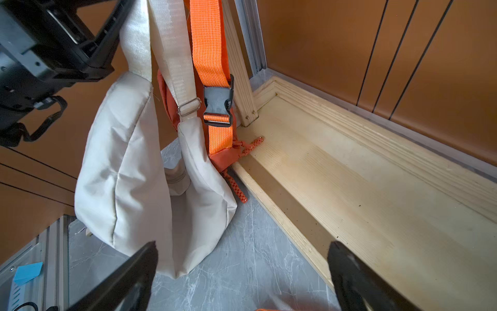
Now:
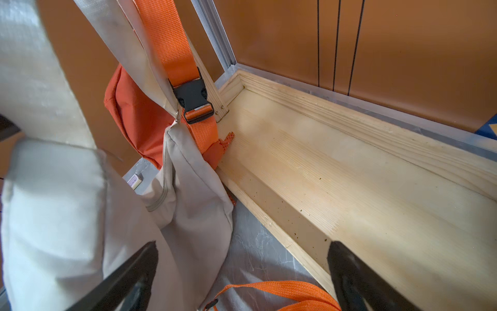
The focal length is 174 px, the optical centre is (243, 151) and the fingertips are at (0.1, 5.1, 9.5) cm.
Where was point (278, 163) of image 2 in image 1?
[312, 180]
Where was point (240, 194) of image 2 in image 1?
[270, 205]
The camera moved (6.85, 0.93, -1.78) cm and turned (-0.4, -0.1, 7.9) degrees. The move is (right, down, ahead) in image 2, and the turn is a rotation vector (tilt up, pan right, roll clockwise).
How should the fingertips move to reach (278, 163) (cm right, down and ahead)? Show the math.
Same point in image 1: (312, 180)
Lens distortion: small
Corrected for the turn = (312, 180) rotated by (0.4, 0.1, -7.9) degrees = (316, 169)
Disparity in x = 316 - 278 = 38 px
Pixels from centre = 316 - 243 = 73 px
Depth = (focal length × move right - pixels from centre × move ahead) / disparity = (174 × 6.85 - 73 × (-1.78)) / 38 = (1191.9 - (-129.94)) / 38 = 1321.84 / 38 = 34.8 cm
Right of the camera ≈ 7.1 cm
Down from the camera ≈ 2.1 cm
Offset = (right, down, depth) - fingertips = (7.1, 2.1, 34.8) - (0.1, 5.1, 9.5) = (7.0, -3.0, 25.3) cm
If I closed now, would that point be between the fingertips? no
